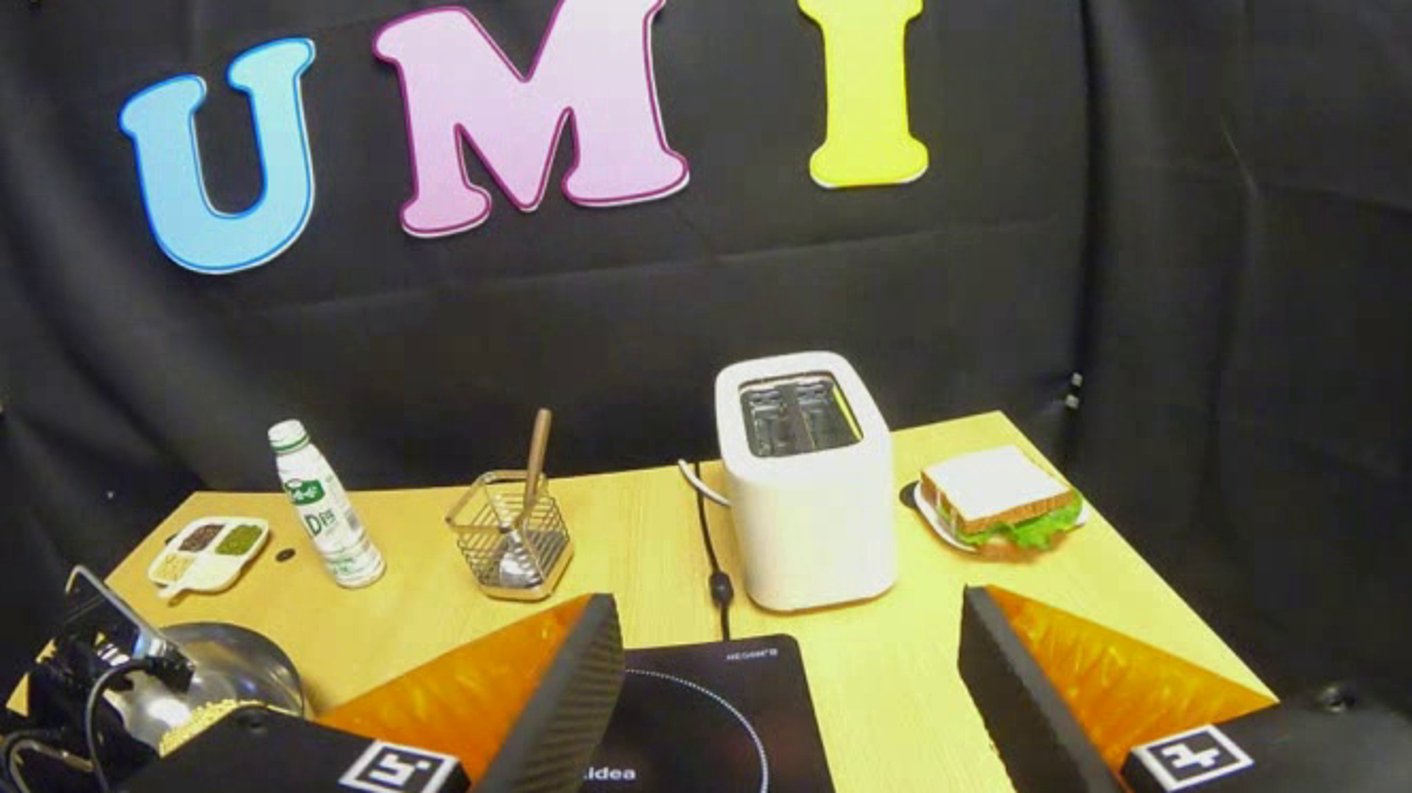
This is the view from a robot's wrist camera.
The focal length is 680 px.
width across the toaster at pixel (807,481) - 12.2 cm.
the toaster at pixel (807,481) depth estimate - 46.9 cm.
